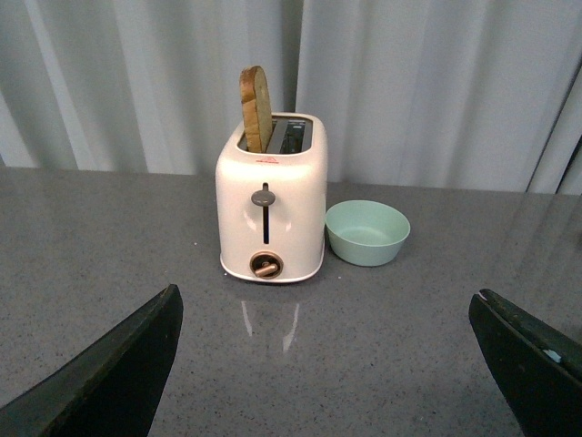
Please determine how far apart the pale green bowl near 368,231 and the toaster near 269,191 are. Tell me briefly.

It comes to 25.1 centimeters.

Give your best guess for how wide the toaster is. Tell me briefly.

Around 12.1 centimeters, I'd say.

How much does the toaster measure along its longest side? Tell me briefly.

Somewhere around 18.8 centimeters.

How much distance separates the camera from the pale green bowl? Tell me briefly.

Depth: 57.2 centimeters.

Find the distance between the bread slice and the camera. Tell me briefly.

Somewhere near 42.4 centimeters.

